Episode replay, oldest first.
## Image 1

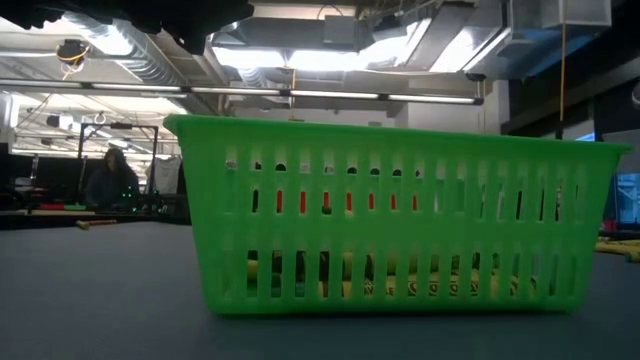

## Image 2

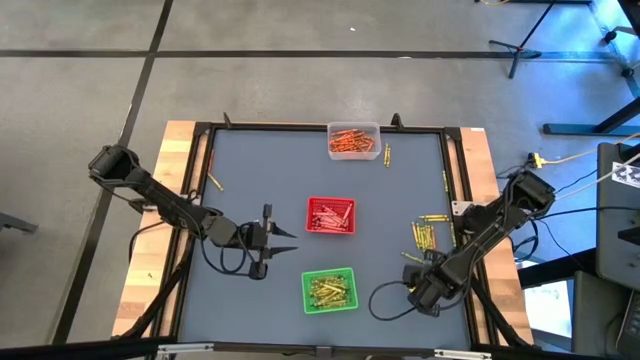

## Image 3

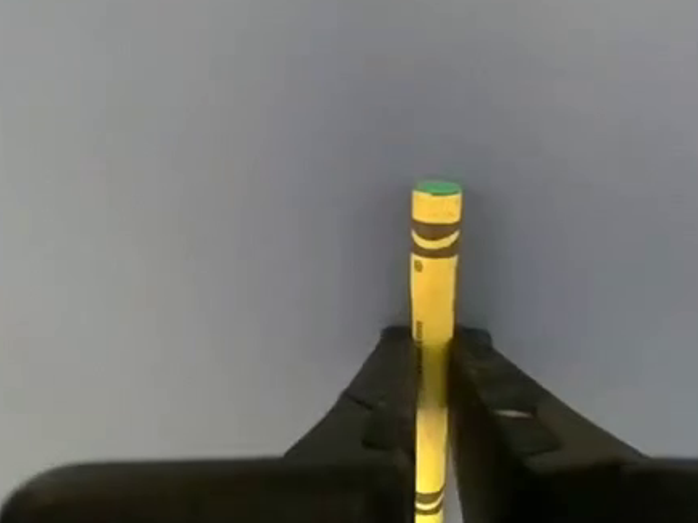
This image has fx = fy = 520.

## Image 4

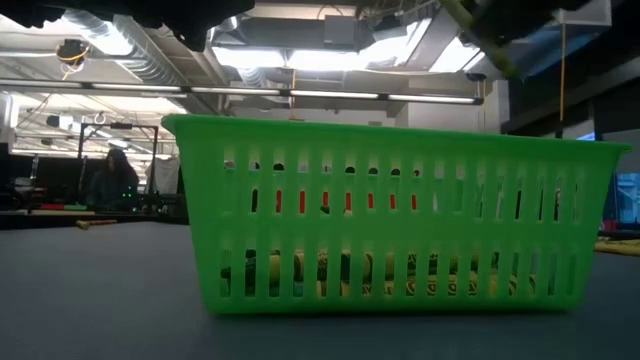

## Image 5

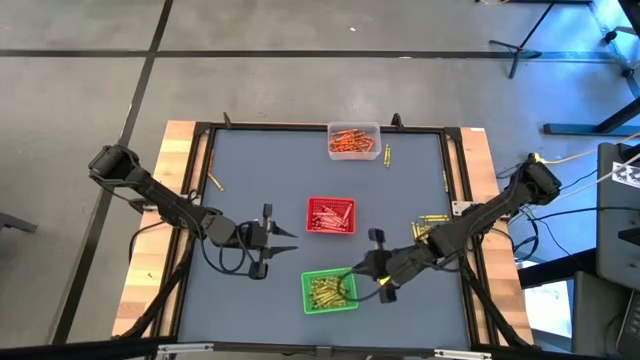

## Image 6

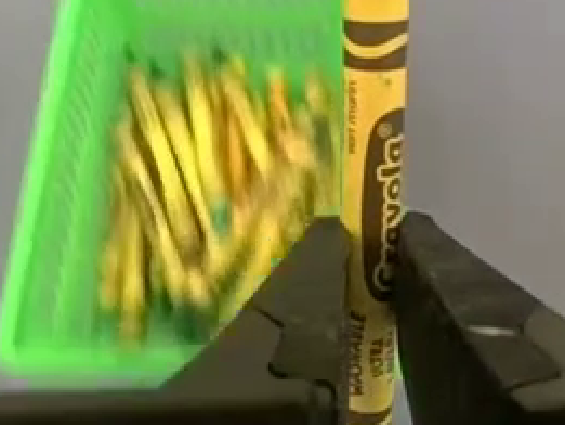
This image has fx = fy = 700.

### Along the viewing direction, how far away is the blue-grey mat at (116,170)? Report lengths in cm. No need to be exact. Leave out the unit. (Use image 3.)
10

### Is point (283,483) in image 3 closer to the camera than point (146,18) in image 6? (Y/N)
Y

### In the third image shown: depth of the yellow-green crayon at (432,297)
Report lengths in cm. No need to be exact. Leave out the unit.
9

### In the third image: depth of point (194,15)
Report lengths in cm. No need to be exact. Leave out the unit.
8

